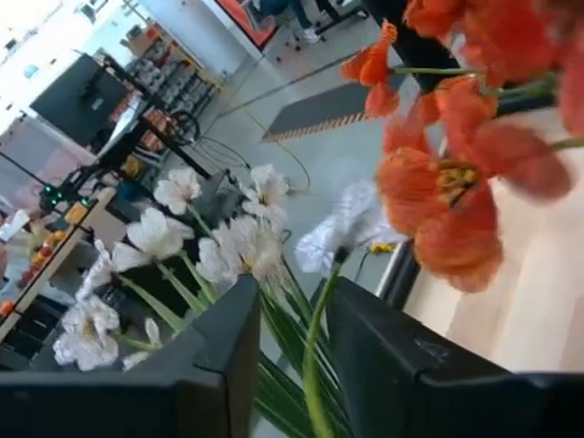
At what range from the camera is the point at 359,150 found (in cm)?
240.7

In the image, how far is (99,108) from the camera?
283.2cm

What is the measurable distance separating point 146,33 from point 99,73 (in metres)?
2.584

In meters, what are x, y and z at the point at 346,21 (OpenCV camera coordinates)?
(0.541, -2.013, 4.074)

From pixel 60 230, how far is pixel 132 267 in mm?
2787

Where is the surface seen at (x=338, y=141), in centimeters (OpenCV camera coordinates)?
(30.1, -50.8, 263.6)

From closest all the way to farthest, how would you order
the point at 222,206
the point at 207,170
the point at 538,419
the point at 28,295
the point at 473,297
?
the point at 538,419, the point at 473,297, the point at 28,295, the point at 222,206, the point at 207,170

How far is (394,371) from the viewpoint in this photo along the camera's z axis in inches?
2.58

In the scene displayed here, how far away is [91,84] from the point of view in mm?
2820

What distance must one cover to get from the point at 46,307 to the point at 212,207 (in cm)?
147.1

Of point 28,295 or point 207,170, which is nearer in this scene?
point 28,295

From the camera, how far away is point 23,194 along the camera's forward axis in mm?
3554

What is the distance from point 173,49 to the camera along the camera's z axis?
5.171 m

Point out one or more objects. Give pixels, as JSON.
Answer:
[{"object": "pale spray stem", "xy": [314, 353]}]

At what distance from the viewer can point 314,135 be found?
2.951 metres

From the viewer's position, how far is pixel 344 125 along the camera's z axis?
8.907 feet

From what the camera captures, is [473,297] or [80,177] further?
[80,177]

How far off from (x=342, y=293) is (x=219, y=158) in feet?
13.067
